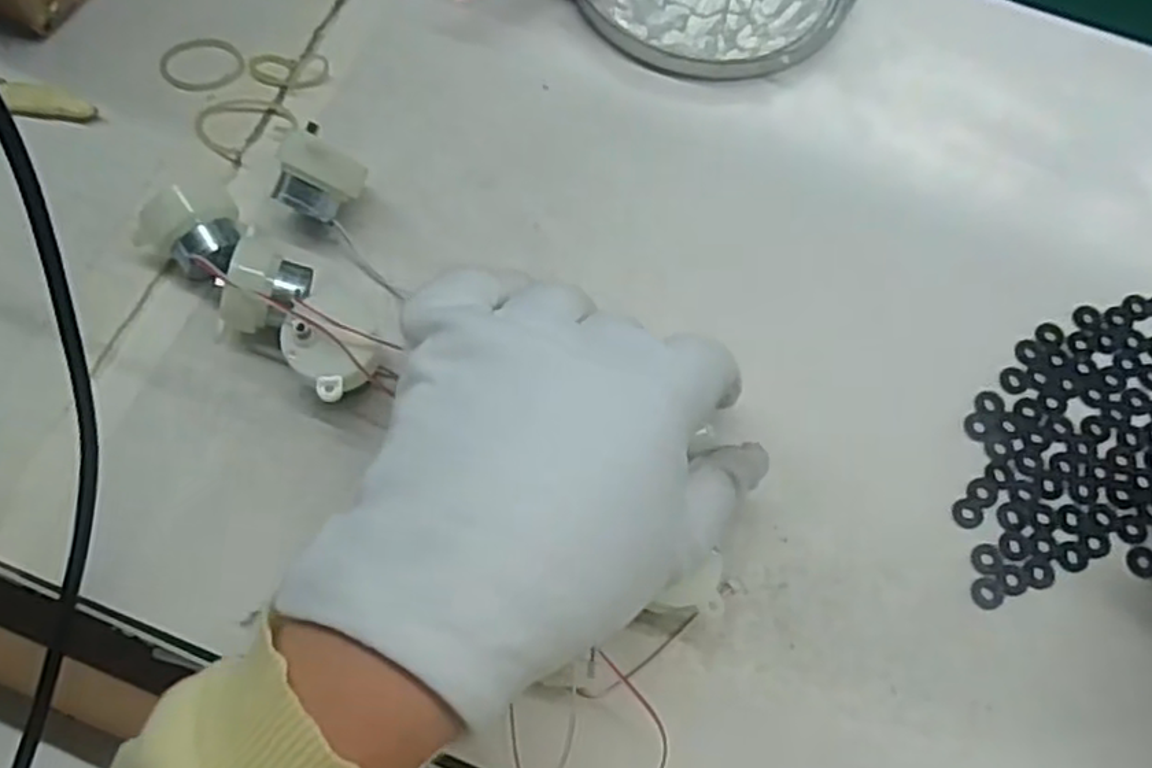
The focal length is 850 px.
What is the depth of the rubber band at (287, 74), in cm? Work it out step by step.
Edges: (247, 70), (329, 72)
Actual span ≈ 3.4 cm
Span in the image = √((329 - 247)² + (72 - 70)²) = 82 px
Distance from the camera = focal length · actual span / span in the image = 850 · 3.4 / 82 = 35.2 cm
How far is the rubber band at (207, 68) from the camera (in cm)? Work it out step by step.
Edges: (158, 67), (245, 63)
Actual span ≈ 3.6 cm
Span in the image = √((245 - 158)² + (67 - 63)²) = 87 px
Distance from the camera = focal length · actual span / span in the image = 850 · 3.6 / 87 = 35.2 cm
